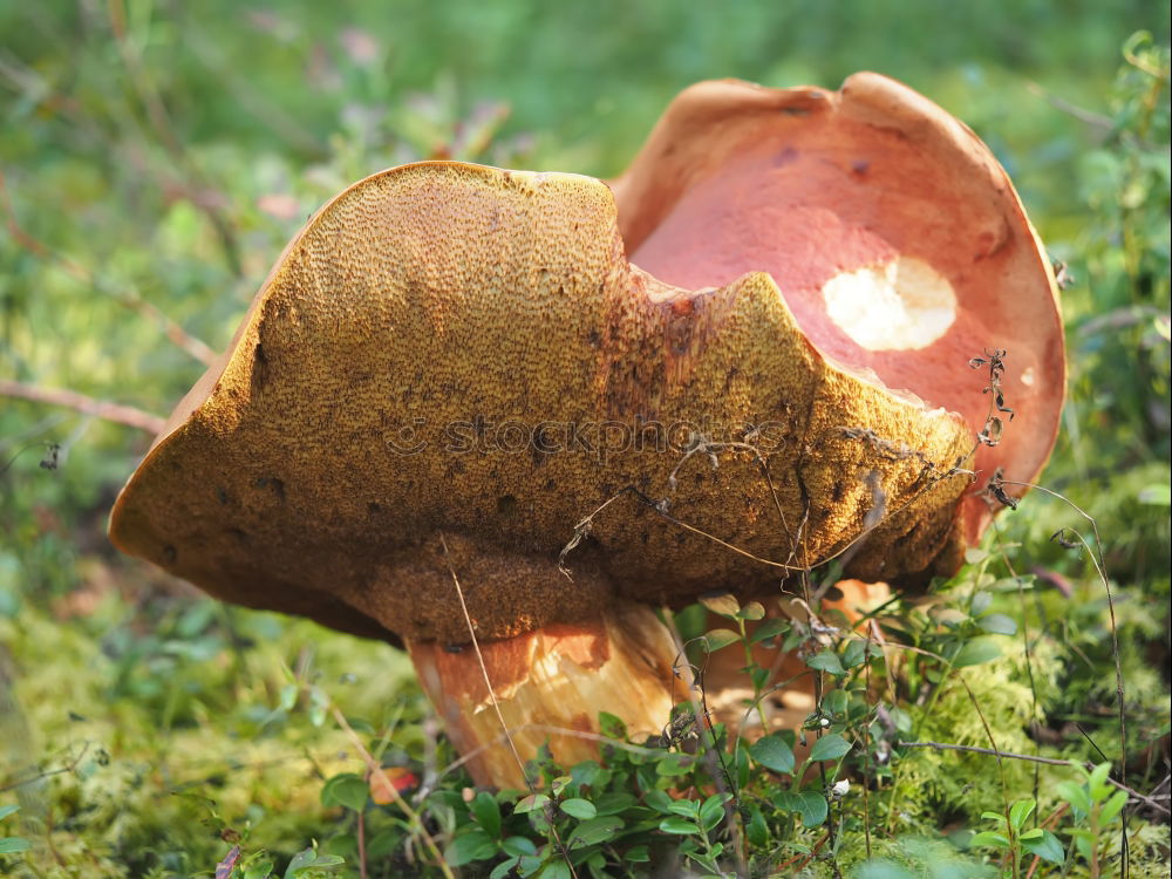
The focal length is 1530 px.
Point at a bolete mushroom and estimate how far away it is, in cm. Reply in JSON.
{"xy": [610, 397], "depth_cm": 24.6}
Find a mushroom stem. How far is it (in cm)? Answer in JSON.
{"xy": [551, 690], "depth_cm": 27.9}
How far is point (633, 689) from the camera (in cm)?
28.4
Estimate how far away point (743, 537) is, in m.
0.27
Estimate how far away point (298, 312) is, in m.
0.24
